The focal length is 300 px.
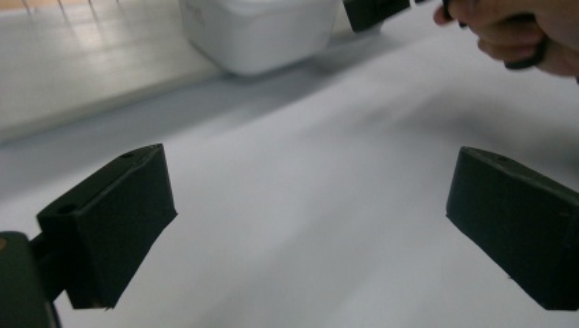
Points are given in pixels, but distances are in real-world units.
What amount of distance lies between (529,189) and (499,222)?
1.2 centimetres

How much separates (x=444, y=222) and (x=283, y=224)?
0.108 m

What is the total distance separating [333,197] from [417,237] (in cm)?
5.7

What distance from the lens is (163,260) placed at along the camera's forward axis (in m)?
0.153

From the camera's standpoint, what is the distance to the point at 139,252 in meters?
0.078

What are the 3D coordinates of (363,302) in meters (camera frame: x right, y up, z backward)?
(0.039, -0.072, -0.153)

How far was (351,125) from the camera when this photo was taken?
0.249 metres

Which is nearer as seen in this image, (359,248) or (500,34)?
(359,248)

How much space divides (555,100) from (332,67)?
25.6cm

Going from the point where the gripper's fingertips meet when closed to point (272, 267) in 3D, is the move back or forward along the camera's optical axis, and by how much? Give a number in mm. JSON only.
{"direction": "forward", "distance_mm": 47}

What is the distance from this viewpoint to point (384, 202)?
0.199 metres

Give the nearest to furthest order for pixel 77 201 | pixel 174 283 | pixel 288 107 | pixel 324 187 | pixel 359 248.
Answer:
pixel 77 201, pixel 174 283, pixel 359 248, pixel 324 187, pixel 288 107

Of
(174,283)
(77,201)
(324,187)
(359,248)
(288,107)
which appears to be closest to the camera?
(77,201)

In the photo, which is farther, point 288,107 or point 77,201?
point 288,107

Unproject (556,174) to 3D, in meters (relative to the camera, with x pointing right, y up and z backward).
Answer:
(0.223, -0.008, -0.246)

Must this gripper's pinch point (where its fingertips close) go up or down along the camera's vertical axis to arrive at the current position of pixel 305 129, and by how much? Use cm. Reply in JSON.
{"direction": "up", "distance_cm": 3.0}

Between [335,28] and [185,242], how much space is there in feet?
0.925

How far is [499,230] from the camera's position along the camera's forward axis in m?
0.077

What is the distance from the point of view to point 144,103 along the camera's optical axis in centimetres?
22.9

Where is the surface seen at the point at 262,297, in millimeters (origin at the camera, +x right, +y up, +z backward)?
(-13, -67, -148)

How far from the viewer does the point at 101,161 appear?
189mm

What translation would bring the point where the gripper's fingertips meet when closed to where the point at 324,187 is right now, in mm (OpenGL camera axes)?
(14, -14, -89)

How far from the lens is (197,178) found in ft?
0.627

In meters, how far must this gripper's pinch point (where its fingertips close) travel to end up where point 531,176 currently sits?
0.063

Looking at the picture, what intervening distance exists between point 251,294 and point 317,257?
4.1 cm

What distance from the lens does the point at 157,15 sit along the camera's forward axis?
0.299m

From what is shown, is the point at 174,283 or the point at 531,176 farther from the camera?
the point at 174,283
